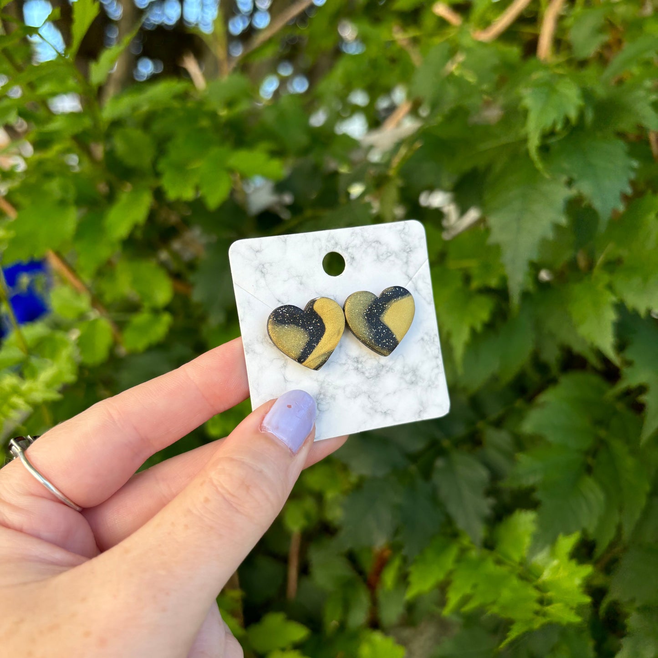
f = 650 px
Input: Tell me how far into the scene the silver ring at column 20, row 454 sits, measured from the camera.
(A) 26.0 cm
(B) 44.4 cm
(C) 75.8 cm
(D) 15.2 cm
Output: (D) 15.2 cm
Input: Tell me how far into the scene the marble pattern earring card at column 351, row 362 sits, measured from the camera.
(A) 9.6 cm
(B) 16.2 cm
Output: (B) 16.2 cm
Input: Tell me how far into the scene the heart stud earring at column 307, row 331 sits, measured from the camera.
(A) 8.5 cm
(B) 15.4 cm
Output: (B) 15.4 cm
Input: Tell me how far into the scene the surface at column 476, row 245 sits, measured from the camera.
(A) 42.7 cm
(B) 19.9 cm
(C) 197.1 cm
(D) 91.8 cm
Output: (B) 19.9 cm
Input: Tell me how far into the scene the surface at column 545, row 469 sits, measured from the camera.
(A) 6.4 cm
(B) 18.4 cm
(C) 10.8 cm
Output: (B) 18.4 cm
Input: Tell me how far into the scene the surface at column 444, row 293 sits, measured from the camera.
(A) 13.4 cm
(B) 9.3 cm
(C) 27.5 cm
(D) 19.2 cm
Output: (D) 19.2 cm
